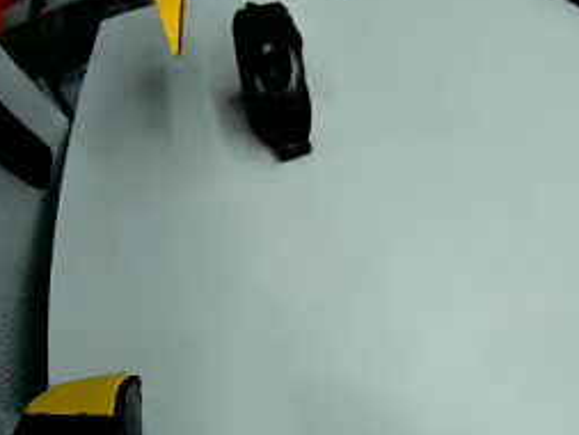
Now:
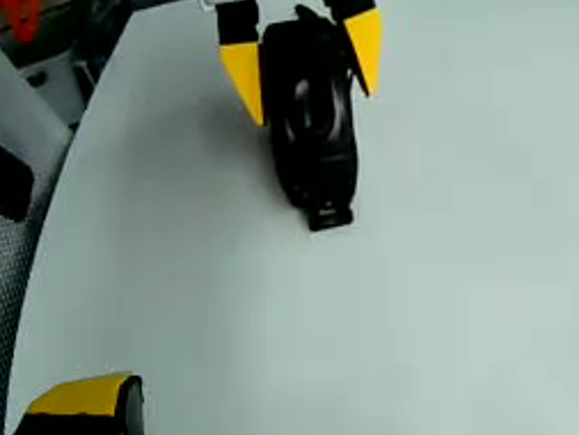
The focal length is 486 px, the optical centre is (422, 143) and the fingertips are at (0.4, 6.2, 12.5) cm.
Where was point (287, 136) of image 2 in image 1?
[257, 89]
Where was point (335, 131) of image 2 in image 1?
[292, 83]
